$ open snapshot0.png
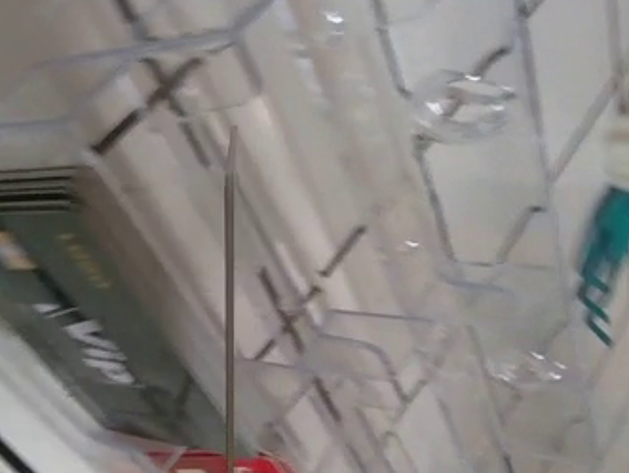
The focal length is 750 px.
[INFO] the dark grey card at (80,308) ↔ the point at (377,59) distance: 17.3 cm
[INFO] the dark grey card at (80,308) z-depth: 15.6 cm
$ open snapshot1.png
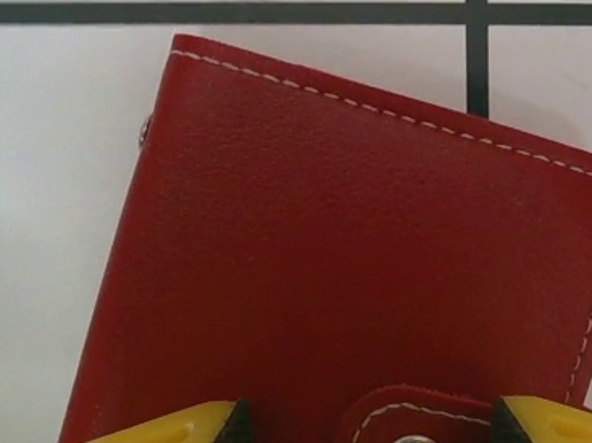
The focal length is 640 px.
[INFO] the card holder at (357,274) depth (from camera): 9.4 cm
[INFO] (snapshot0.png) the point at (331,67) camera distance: 27.0 cm
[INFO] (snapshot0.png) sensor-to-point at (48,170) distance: 13.5 cm
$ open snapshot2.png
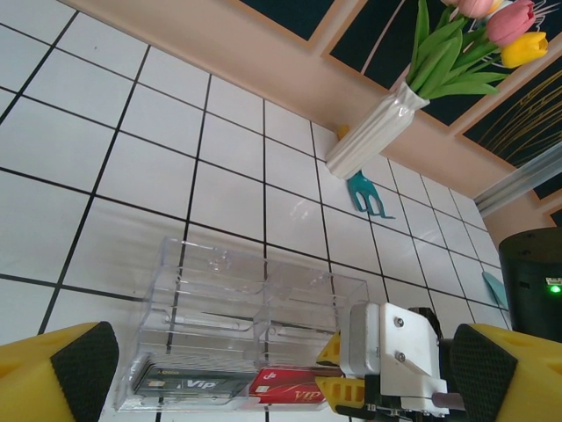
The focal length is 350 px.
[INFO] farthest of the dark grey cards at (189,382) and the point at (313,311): the point at (313,311)
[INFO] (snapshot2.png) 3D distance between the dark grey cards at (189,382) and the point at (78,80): 37.3 cm
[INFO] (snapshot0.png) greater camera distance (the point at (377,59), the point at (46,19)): the point at (377,59)
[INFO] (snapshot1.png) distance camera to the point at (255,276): 9.4 cm
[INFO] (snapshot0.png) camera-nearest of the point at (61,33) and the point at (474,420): the point at (61,33)
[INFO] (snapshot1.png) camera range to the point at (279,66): 9.3 cm
